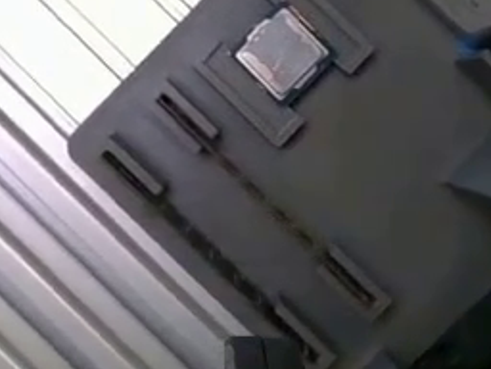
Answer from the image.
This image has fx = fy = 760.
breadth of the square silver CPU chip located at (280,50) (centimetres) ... 3
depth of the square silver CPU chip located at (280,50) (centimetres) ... 35
